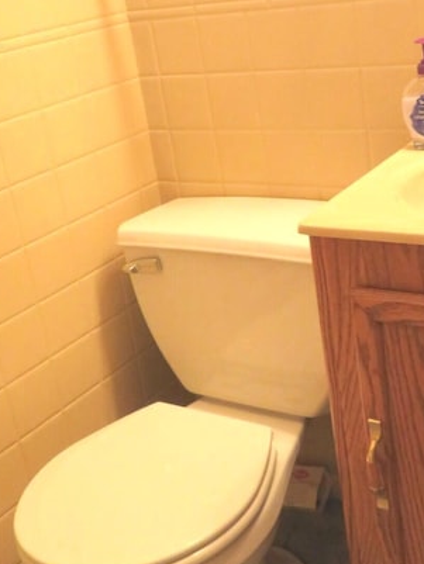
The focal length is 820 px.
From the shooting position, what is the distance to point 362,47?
1408mm

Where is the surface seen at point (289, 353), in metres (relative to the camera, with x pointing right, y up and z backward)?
(0.14, -0.13, -1.46)

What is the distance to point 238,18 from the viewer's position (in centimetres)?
152

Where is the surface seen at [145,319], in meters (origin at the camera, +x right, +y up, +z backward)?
(-0.13, -0.07, -1.65)

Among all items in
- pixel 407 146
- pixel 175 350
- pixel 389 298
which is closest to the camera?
pixel 389 298

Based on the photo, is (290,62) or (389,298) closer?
(389,298)

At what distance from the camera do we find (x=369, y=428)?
116 centimetres

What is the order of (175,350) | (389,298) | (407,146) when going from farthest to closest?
(175,350) > (407,146) > (389,298)

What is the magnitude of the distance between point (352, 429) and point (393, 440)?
6 centimetres

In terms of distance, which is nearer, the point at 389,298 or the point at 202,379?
the point at 389,298

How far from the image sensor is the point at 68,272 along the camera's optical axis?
1.62m

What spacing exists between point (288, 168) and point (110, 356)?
545mm

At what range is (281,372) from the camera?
149 centimetres

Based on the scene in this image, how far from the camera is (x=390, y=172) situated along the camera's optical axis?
122cm

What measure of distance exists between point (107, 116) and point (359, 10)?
0.56 metres

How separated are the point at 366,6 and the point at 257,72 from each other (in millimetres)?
257

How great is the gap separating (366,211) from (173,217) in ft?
1.89

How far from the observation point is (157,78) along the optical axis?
1.69 metres

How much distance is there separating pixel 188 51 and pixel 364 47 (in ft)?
1.24

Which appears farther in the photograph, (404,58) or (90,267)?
(90,267)

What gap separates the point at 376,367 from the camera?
3.65 feet

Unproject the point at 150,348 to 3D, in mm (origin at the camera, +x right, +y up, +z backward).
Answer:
(-136, -145, -1833)

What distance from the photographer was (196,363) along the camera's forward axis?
1597mm
